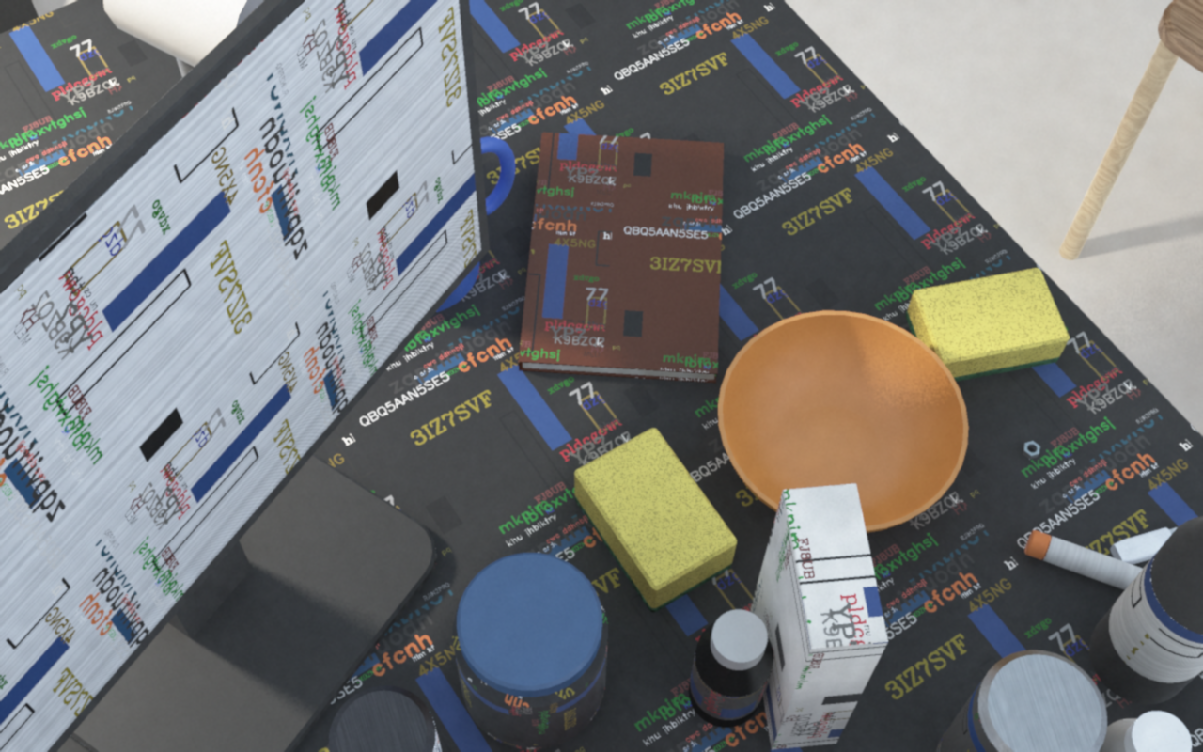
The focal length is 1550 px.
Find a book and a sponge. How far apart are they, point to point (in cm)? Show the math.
Book: at (625, 258), depth: about 105.7 cm
Sponge: at (990, 323), depth: about 101.4 cm
Gap across the image: about 24.3 cm
Depth gap = 105.7 - 101.4 = 4.3 cm
Total distance = sqrt(gap across the image^2 + depth gap^2) = sqrt(24.3^2 + 4.3^2) = 24.7 cm
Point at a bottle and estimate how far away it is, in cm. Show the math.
Pixel: (730, 669)
Edge pixels: (694, 656), (767, 680)
Apparent span = sqrt((767 - 694)^2 + (680 - 656)^2) = 77 px
Actual span: about 4.2 cm
Depth = focal length * actual span / apparent span = 1550 * 4.2 / 77 = 84.5 cm
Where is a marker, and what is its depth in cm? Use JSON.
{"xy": [1081, 559], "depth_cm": 94.9}
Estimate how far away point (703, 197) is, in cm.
108.4
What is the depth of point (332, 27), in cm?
69.1
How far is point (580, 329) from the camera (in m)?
1.029
